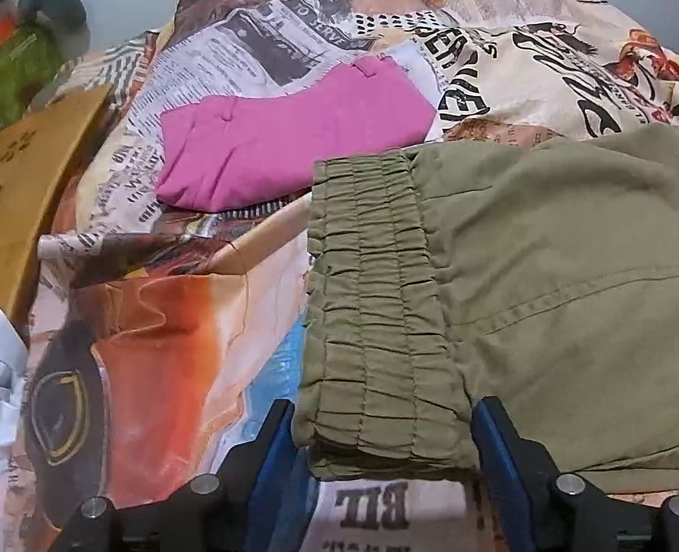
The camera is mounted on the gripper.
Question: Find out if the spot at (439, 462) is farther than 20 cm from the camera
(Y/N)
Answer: N

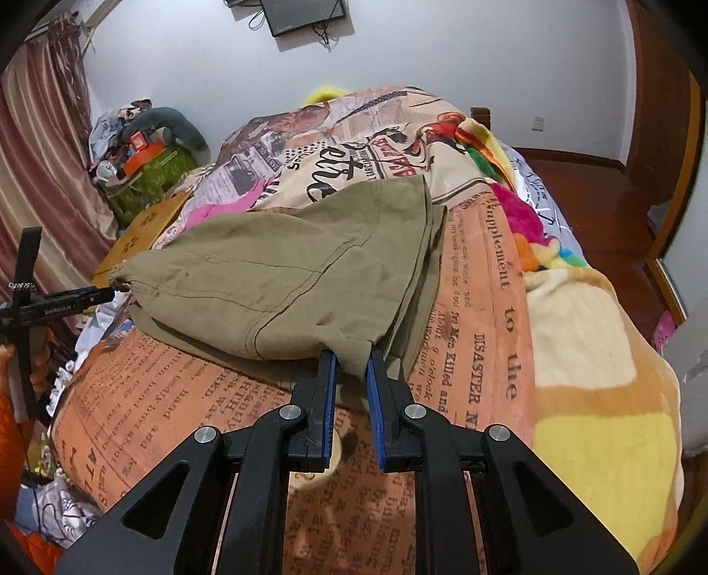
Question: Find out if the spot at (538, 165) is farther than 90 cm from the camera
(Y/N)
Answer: Y

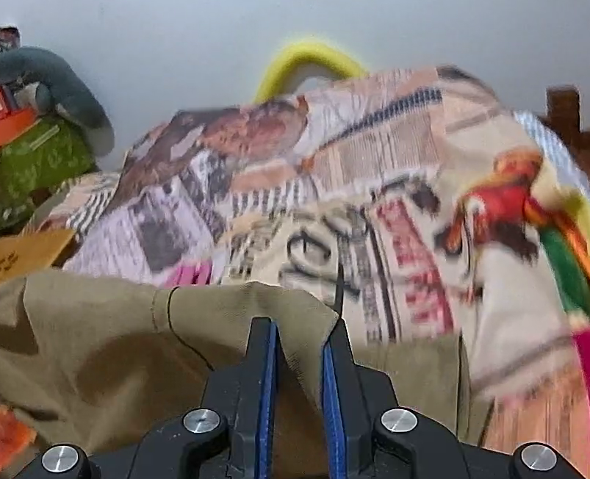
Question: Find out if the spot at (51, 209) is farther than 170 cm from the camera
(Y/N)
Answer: N

